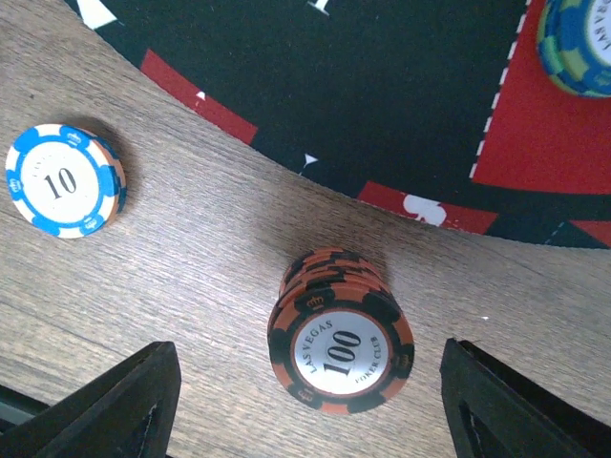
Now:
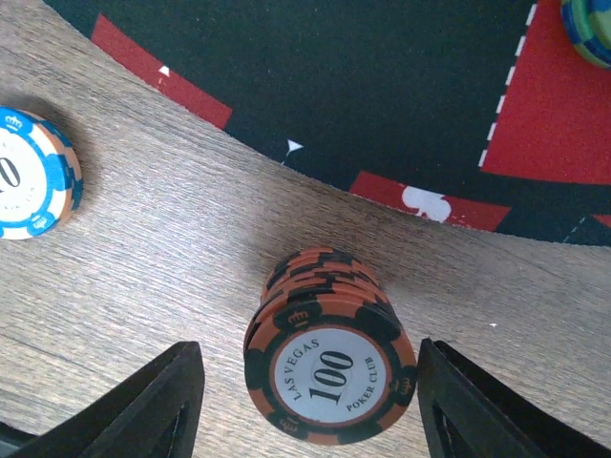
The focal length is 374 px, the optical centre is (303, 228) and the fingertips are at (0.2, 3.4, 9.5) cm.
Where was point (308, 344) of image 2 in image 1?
[323, 325]
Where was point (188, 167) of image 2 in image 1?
[218, 177]
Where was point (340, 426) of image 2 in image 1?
[349, 397]
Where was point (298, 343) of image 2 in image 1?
[314, 324]
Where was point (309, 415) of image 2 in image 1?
[323, 387]
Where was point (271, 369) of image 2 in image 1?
[292, 346]
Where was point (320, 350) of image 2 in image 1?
[333, 330]
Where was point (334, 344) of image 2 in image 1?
[345, 325]
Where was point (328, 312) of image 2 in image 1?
[340, 297]
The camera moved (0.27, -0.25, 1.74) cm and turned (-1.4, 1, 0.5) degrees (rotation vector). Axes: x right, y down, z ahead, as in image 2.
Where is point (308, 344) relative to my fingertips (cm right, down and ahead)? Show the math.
Match in image 1: (323, 325)
Lens distortion: small
With the camera's turn undone = (323, 325) rotated by (1.4, -1, -0.5) degrees = (317, 315)
Shift in y = 315 − 344 = -29 px
Pixels from centre = 315 − 228 = 87 px
Depth = (focal length × move down − pixels from centre × move ahead) / shift = (374 × (-0.25) − 87 × 1.74) / (-29) = (-93.5 − 151.38) / (-29) = -244.88 / (-29) = 8.4 cm
Right of the camera = (x − centre x) × depth / focal length = (308 − 303) × 8.4 / 374 = 0.1 cm
Down from the camera = (y − centre y) × depth / focal length = (344 − 228) × 8.4 / 374 = 2.6 cm
From the fingertips = (right, down, depth) − fingertips = (0.1, 2.6, 8.4) − (0.2, 3.4, 9.5) = (-0.1, -0.8, -1.1) cm
Would the fingertips close on that exact spot? maybe
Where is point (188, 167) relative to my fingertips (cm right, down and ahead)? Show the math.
Match in image 1: (218, 177)
Lens distortion: small
With the camera's turn undone = (218, 177) rotated by (1.4, -1, -0.5) degrees = (210, 168)
Shift in x = 210 − 188 = 22 px
Pixels from centre = 210 − 303 = -93 px
Depth = (focal length × move right − pixels from centre × move ahead) / shift = (374 × 0.27 − (-93) × 1.74) / 22 = (100.98 − (-161.82)) / 22 = 262.8 / 22 = 11.9 cm
Right of the camera = (x − centre x) × depth / focal length = (188 − 303) × 11.9 / 374 = -3.7 cm
Down from the camera = (y − centre y) × depth / focal length = (167 − 228) × 11.9 / 374 = -1.9 cm
From the fingertips = (right, down, depth) − fingertips = (-3.7, -1.9, 11.9) − (0.2, 3.4, 9.5) = (-3.9, -5.3, 2.4) cm
Would the fingertips close on that exact spot? no
